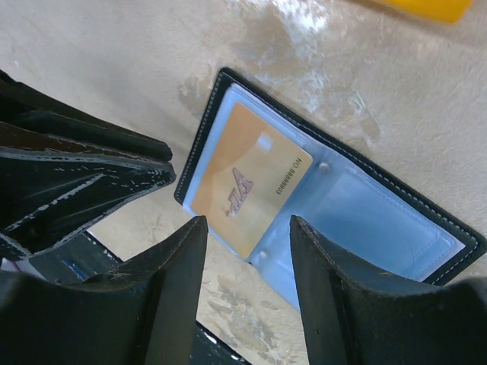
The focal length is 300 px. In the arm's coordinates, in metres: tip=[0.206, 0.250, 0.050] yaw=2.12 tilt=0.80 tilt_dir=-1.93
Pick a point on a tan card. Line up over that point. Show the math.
Tan card: at (256, 167)
Where the gripper would land: (274, 206)
Gap right in the image ≈ -0.012 m
Gap up in the image ≈ 0.021 m
Image right, in the arm's axes = (cos(yaw), sin(yaw)) = (cos(2.12), sin(2.12)) = (-0.522, 0.853)
Image up, in the arm's axes = (-sin(yaw), cos(yaw)) = (-0.853, -0.522)
Move = gap right × image right + gap up × image up = -0.012 × (-0.522, 0.853) + 0.021 × (-0.853, -0.522) = (-0.012, -0.021) m
Goal = tip + move = (0.206, 0.250) + (-0.012, -0.021) = (0.194, 0.229) m
Length of the move = √((-0.012)² + (-0.021)²) = 0.024 m
Lined up to begin with (within 0.02 m)? 0.024 ≥ 0.02, so no
